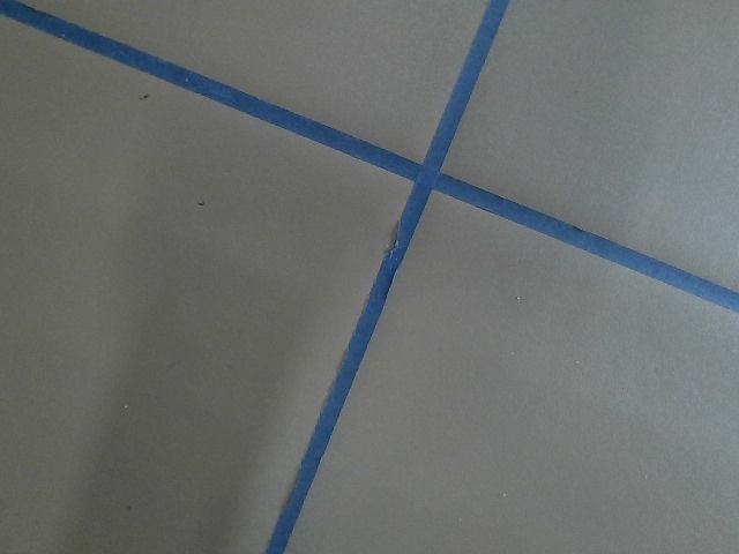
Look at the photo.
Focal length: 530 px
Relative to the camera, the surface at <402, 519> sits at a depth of 0.306 metres.
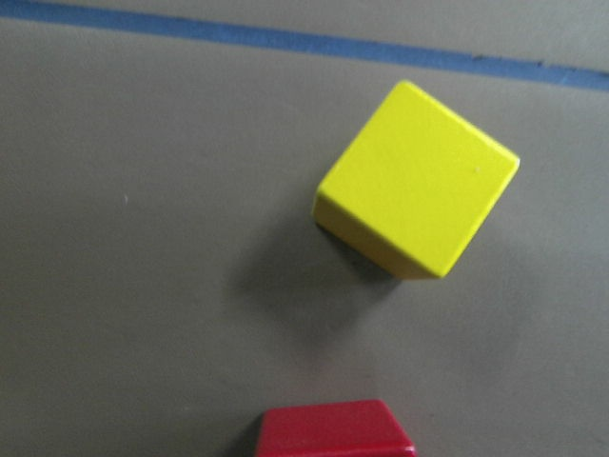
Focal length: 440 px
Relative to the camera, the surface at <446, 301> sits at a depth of 0.187 metres.
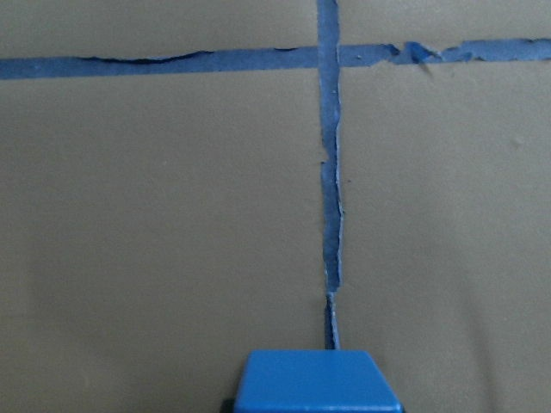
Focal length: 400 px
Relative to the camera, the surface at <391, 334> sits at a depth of 0.171 metres.
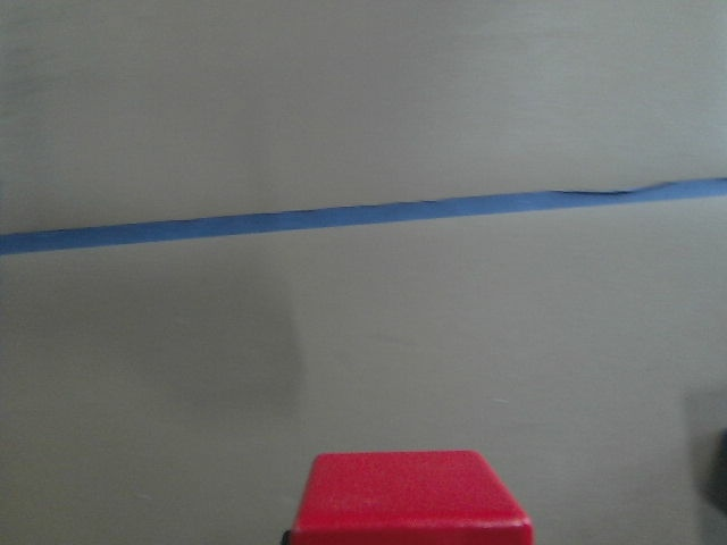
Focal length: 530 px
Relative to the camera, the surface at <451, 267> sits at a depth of 0.268 metres.
